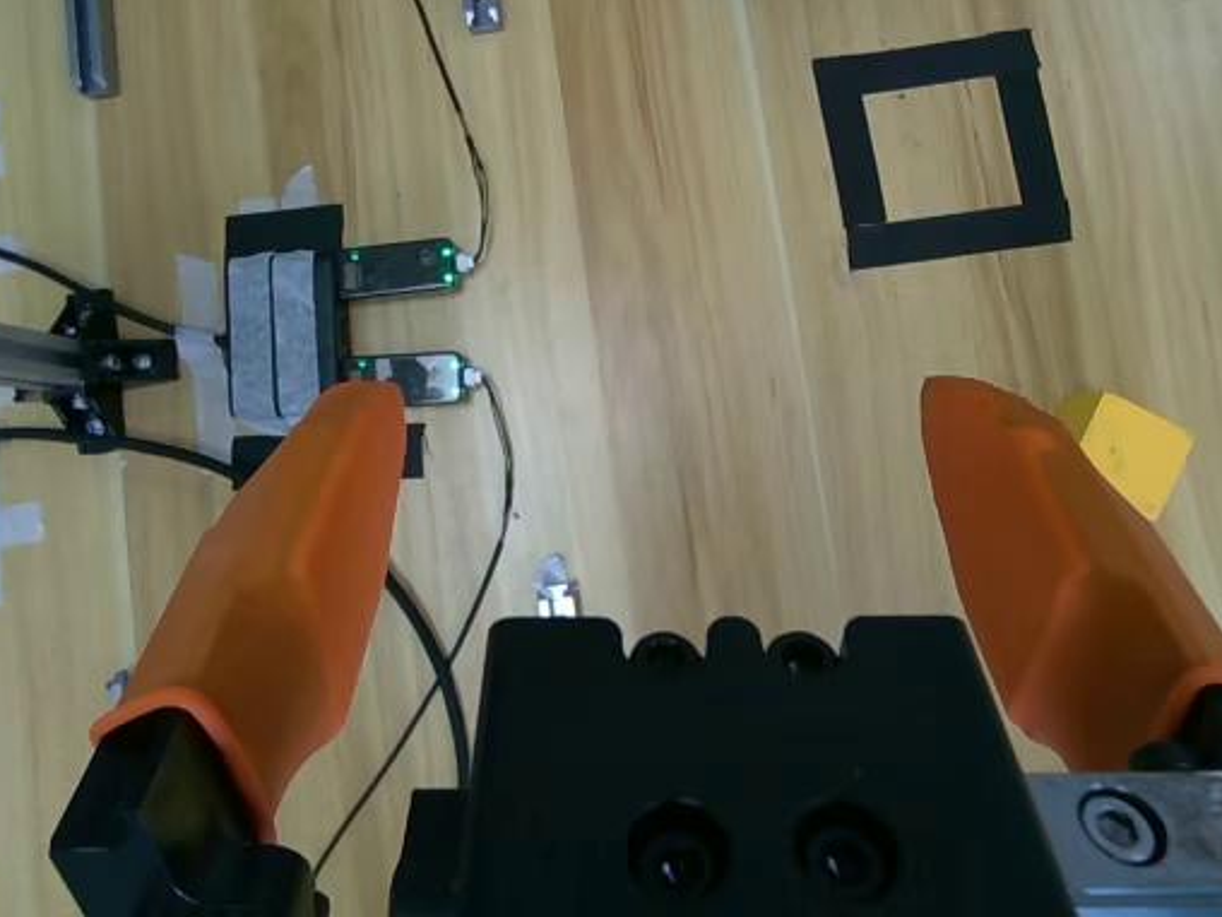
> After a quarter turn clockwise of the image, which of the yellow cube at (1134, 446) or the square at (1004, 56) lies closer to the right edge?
The square.
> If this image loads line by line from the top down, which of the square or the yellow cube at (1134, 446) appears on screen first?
The square.
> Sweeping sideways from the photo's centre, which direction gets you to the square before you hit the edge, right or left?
Right.
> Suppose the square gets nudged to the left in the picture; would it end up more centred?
Yes.
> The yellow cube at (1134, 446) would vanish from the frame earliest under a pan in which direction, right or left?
Left.
